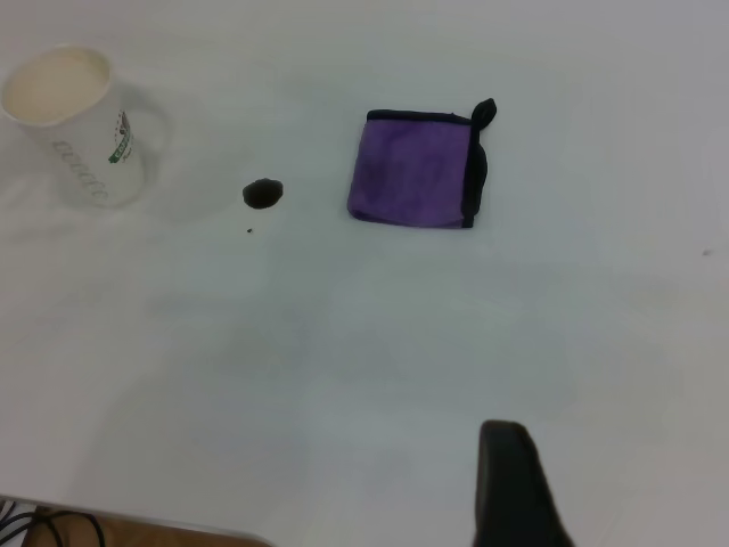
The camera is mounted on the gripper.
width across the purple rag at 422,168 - 11 centimeters
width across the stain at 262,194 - 3 centimeters
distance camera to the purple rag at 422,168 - 60 centimeters
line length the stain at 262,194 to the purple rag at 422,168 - 14 centimeters
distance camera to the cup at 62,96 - 56 centimeters
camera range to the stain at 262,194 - 61 centimeters
